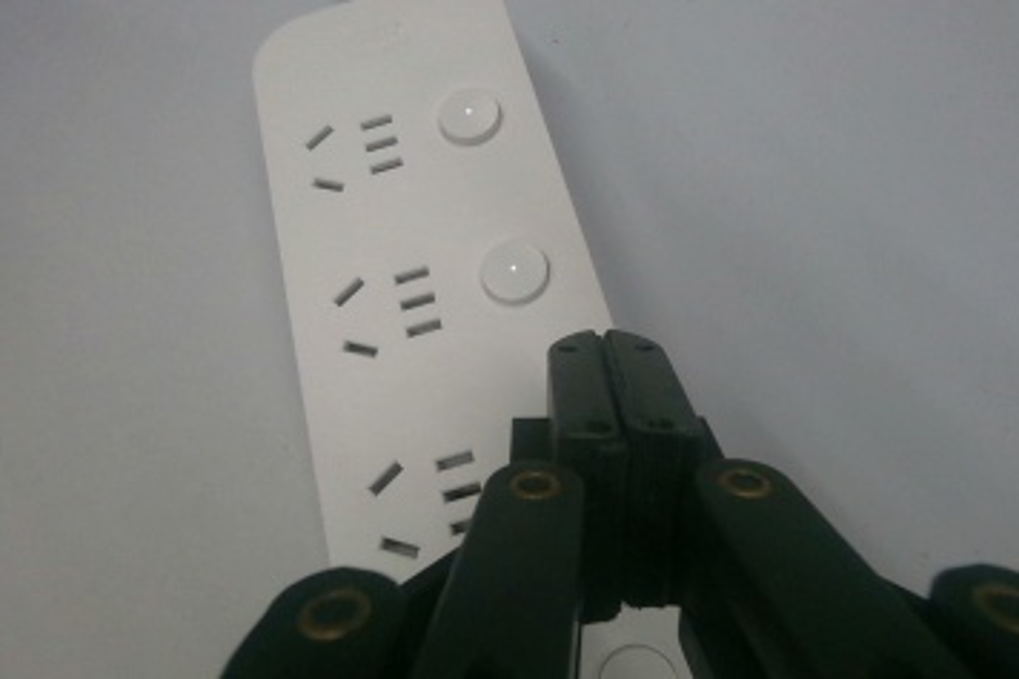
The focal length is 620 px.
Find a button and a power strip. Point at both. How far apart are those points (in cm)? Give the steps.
Button: pixel (513, 265), depth ≈ 13.2 cm
Power strip: pixel (442, 282), depth ≈ 13.4 cm
Gap across the image ≈ 1.6 cm
Depth gap = 13.4 - 13.2 = 0.2 cm
Total distance = √(gap across the image² + depth gap²) = √(1.6² + 0.2²) = 1.6 cm
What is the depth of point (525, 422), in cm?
8.8
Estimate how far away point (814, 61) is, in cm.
17.9
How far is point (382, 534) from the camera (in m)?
0.12
